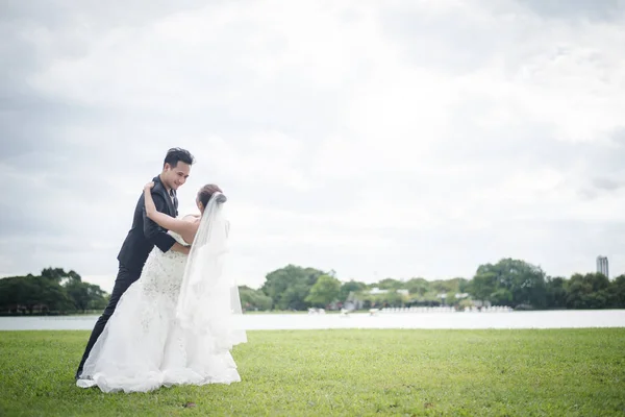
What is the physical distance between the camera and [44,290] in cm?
6675

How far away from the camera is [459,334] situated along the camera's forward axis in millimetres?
19078

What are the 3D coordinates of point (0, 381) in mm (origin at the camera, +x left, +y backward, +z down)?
(4940, -7859, 2730)

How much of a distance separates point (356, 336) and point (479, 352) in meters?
7.08

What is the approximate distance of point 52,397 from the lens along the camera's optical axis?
6.48m

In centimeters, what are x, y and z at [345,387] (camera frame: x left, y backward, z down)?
(-48, -720, 259)

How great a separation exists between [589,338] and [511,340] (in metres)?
2.31

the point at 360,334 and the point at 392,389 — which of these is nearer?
the point at 392,389

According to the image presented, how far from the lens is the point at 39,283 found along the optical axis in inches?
2645

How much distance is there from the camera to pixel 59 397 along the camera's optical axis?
21.2 ft

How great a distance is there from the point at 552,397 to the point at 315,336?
12.8 m

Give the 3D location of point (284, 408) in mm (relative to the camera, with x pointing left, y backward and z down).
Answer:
(323, -5809, 2334)

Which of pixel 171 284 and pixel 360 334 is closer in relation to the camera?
pixel 171 284

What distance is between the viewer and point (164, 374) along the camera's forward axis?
717cm

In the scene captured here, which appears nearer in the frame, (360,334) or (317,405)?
(317,405)

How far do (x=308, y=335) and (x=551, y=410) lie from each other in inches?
568

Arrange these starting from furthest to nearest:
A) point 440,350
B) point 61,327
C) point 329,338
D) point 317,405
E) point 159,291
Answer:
1. point 61,327
2. point 329,338
3. point 440,350
4. point 159,291
5. point 317,405

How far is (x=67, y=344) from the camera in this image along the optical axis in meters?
14.9

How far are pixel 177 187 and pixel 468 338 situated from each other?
12488 mm

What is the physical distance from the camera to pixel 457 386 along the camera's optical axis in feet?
23.7

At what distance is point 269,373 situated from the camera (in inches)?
341

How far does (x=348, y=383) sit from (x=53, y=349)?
30.9ft

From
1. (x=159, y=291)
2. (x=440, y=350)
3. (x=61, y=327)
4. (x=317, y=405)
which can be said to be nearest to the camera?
(x=317, y=405)
